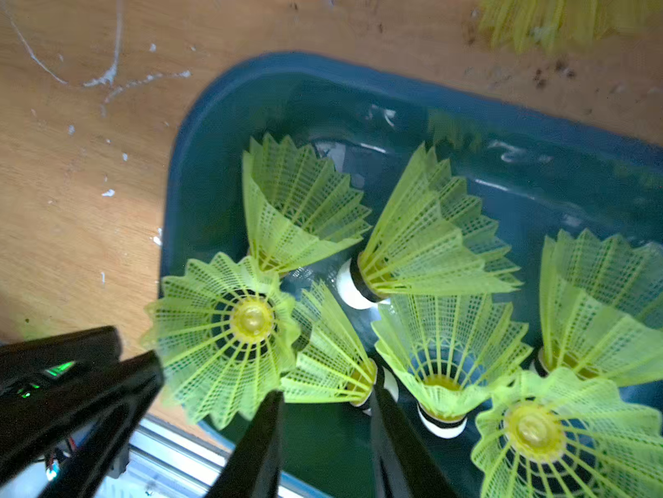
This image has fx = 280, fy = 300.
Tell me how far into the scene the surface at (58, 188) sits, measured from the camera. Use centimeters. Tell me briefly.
Somewhere near 20.1 cm.
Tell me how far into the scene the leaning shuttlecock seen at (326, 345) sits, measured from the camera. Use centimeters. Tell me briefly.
Somewhere near 14.4 cm.
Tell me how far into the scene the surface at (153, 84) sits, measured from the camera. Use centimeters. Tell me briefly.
Somewhere near 16.4 cm.
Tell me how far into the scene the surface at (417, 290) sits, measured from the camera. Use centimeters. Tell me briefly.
Somewhere near 13.2 cm.
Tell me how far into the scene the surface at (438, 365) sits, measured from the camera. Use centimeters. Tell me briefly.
Somewhere near 14.4 cm.
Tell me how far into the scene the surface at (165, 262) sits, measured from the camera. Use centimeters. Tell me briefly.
Somewhere near 11.3 cm.
